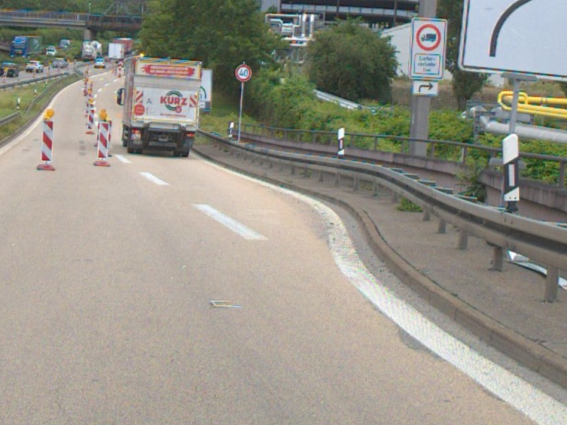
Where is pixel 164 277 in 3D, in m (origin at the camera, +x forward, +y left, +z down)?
(11.79, 1.15, 0.59)

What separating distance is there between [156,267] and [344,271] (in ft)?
6.50

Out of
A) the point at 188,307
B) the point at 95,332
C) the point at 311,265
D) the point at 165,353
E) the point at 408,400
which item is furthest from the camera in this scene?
the point at 311,265

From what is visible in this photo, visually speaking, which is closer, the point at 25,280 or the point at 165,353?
the point at 165,353

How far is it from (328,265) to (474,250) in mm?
1947

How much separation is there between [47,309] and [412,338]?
283cm

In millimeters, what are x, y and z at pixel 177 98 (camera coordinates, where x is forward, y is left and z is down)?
(44482, 3889, -3978)

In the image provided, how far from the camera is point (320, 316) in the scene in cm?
988

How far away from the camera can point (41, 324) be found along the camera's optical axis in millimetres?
8888

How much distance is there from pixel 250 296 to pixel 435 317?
1681mm

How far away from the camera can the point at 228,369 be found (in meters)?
7.62

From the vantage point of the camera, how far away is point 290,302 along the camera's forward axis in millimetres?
10547

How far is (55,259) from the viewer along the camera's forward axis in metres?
12.8

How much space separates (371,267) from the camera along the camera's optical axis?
523 inches

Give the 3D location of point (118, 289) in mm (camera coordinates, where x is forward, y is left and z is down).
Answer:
(10814, 1466, 661)

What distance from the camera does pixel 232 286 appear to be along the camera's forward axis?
37.5 ft

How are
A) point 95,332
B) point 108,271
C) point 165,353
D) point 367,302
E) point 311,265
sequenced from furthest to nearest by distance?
point 311,265 > point 108,271 > point 367,302 > point 95,332 > point 165,353

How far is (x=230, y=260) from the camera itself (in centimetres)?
1326

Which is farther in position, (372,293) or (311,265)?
(311,265)

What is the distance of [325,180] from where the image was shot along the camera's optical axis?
29828mm

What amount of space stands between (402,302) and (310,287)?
1061mm

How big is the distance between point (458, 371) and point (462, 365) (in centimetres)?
18

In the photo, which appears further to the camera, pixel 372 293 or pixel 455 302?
pixel 372 293
